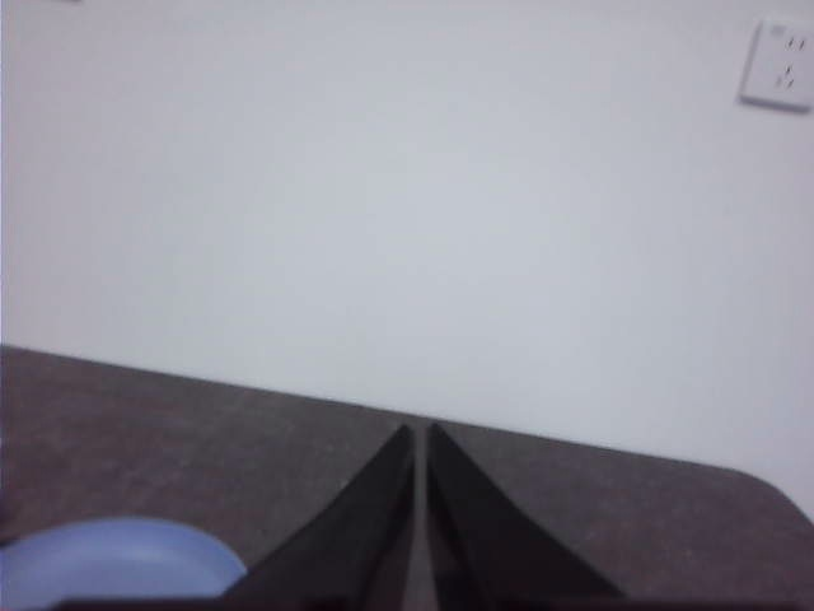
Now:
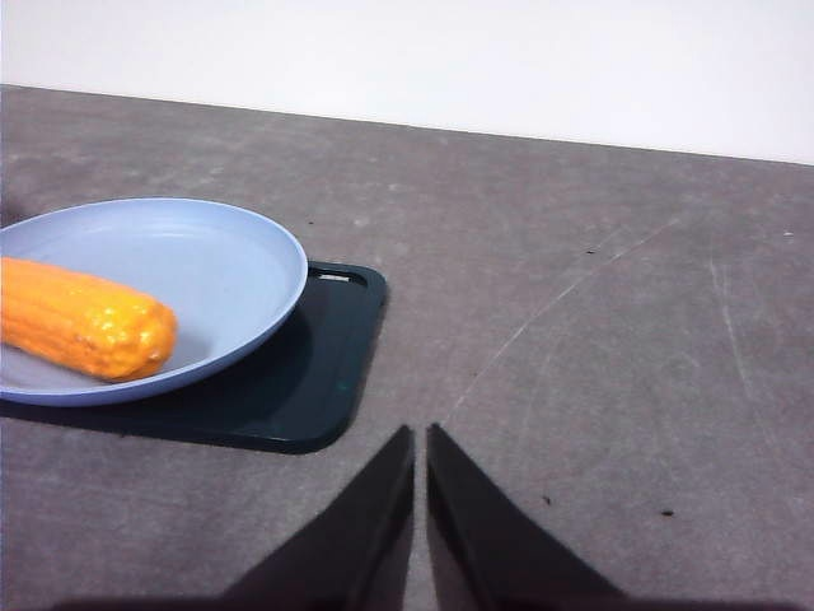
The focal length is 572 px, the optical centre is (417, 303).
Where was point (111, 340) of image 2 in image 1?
out of view
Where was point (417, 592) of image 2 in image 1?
out of view
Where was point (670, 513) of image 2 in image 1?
out of view
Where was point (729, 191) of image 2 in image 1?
[639, 496]
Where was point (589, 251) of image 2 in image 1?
hidden
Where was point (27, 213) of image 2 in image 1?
[6, 513]
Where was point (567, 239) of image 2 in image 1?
hidden
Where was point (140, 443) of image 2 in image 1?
out of view
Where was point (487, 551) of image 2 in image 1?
on the gripper
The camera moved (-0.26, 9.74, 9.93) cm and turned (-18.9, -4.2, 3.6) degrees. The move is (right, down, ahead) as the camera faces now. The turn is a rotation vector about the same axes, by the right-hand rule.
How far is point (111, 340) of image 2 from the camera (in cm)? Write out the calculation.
In image 1: out of view, so can't triangulate
Depth ≈ 25.6 cm
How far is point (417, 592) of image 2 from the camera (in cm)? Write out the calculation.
In image 1: out of view, so can't triangulate
Depth ≈ 21.5 cm
